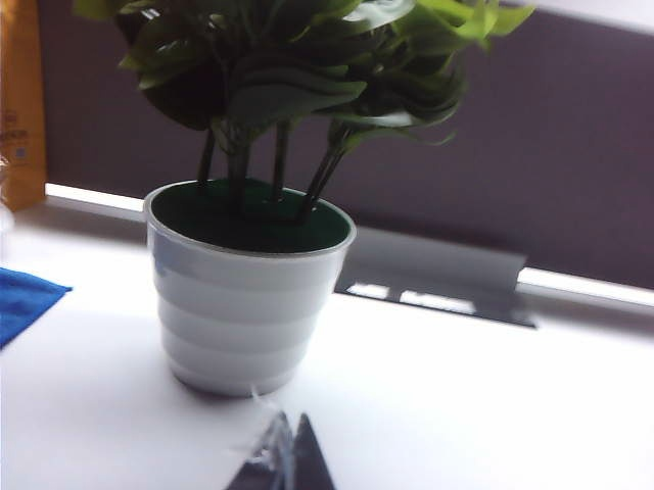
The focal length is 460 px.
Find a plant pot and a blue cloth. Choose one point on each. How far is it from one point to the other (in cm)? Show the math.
Plant pot: at (239, 310), depth ≈ 31.5 cm
Blue cloth: at (28, 296), depth ≈ 42.4 cm
Offset in the image plane ≈ 21.5 cm
Depth offset = 42.4 - 31.5 = 10.9 cm
Straight-line distance = √(offset in the image plane² + depth offset²) = √(21.5² + 10.9²) = 24.1 cm
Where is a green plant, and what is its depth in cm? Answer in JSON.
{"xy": [235, 68], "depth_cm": 26.0}
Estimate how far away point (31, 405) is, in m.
0.319
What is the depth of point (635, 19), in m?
0.544
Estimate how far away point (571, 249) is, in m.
0.652
